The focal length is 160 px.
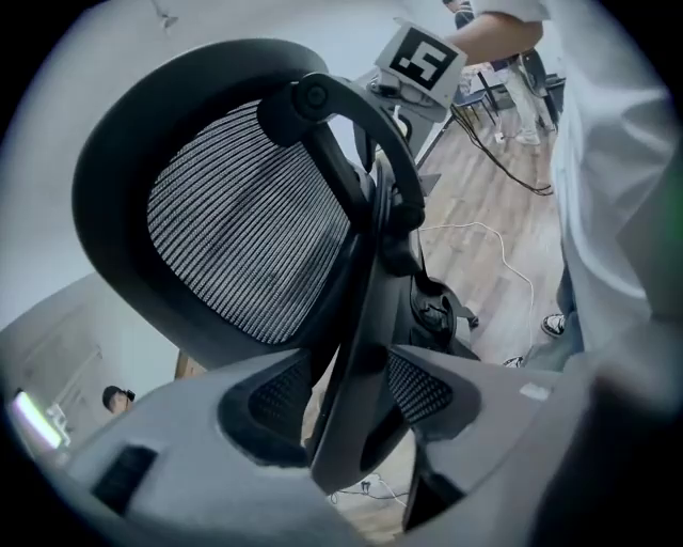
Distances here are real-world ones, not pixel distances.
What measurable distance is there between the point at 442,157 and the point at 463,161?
45.0cm

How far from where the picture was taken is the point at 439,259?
3.990ft

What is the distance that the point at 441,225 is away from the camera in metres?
1.337

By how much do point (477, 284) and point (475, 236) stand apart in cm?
41.1

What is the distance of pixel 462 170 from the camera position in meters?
1.400

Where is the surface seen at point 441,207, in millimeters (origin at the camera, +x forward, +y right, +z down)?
(1431, 983, -651)

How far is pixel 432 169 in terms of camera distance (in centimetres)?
181.4

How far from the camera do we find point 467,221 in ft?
3.740

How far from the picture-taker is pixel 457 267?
106.0 centimetres

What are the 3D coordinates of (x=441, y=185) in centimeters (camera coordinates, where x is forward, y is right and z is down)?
(156.7, 111.7, -99.9)

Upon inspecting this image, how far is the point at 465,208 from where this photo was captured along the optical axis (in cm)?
120.2

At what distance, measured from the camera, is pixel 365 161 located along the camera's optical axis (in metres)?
0.217

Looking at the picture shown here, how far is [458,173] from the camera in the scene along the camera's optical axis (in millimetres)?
1434

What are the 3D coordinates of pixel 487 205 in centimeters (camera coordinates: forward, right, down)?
(104.1, 120.7, -56.0)
